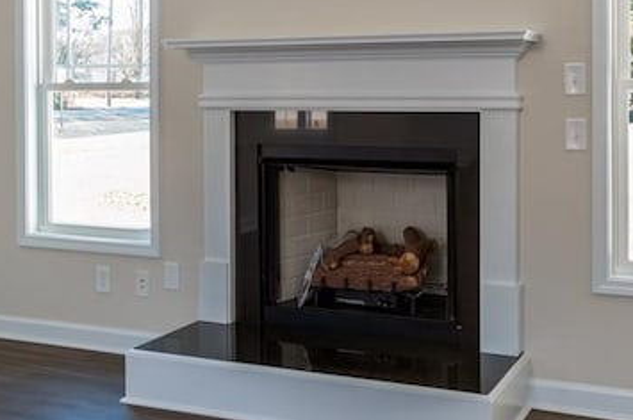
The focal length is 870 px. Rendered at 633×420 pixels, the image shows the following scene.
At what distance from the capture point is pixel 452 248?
3615mm

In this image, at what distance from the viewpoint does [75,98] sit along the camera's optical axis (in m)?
4.50

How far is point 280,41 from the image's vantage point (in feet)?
12.0

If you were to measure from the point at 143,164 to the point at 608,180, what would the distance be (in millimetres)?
2216

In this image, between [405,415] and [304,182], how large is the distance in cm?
130

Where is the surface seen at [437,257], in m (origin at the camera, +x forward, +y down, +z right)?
(3.96, 0.21, 0.55)

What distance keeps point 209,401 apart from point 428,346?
91cm

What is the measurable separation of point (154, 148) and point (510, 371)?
6.46 feet

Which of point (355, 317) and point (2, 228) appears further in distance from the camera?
point (2, 228)

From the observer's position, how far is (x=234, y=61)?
3.88m

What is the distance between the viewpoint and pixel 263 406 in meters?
3.41

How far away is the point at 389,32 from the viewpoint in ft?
11.9

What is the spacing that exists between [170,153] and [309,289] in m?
0.92

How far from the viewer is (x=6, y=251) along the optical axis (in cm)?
466

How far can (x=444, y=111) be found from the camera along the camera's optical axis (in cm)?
352

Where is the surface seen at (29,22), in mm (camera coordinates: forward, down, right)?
(4495, -967, -1471)

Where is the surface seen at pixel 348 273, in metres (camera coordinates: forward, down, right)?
(3.89, 0.28, 0.14)

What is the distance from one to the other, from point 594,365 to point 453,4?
1.55m

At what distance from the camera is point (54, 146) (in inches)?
181
